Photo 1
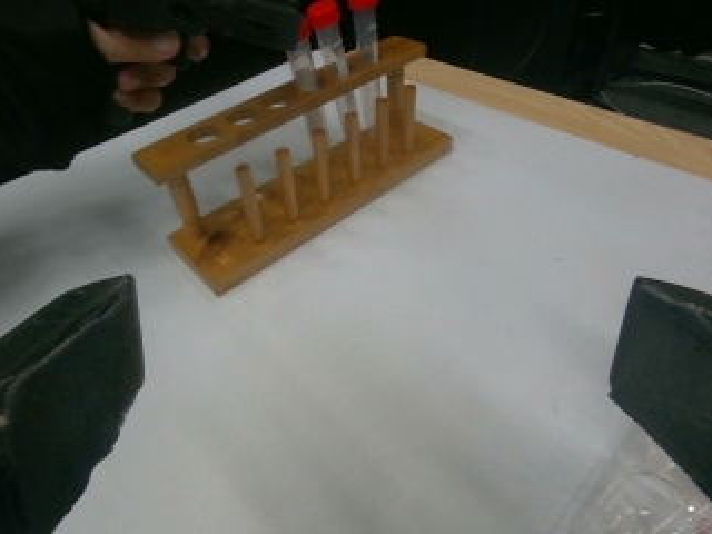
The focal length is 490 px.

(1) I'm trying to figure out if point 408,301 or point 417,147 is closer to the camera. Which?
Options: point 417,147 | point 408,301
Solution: point 408,301
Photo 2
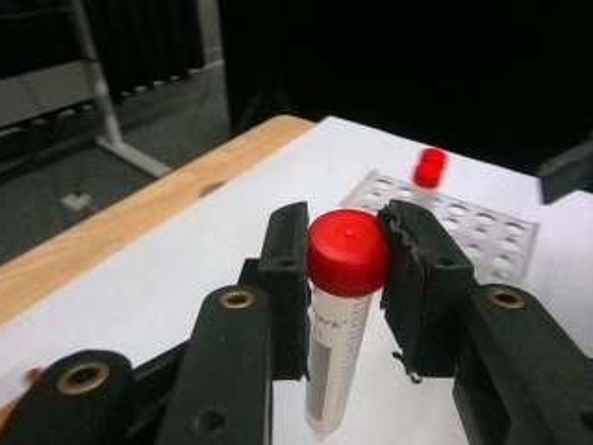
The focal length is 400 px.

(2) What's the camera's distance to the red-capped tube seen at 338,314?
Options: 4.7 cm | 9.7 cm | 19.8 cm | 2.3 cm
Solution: 9.7 cm
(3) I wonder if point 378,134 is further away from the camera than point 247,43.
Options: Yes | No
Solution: No
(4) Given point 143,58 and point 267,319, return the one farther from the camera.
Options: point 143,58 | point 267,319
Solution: point 143,58
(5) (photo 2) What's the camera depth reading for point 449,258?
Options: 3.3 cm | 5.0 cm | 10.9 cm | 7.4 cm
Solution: 7.4 cm
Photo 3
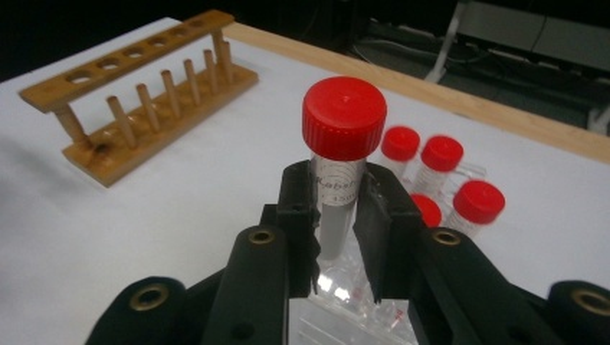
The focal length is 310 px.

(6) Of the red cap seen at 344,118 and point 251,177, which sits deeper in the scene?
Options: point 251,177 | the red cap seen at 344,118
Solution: point 251,177
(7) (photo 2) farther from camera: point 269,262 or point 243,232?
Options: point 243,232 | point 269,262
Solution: point 243,232
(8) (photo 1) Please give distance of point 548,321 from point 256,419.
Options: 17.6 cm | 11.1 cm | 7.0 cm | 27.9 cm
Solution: 17.6 cm
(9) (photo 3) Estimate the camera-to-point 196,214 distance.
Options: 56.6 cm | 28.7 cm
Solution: 28.7 cm
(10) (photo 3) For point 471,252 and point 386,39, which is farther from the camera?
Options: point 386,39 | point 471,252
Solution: point 386,39
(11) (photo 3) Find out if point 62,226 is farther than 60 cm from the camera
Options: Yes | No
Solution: No
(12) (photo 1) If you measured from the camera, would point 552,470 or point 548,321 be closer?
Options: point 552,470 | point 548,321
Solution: point 552,470
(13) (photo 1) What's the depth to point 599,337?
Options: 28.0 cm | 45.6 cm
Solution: 28.0 cm
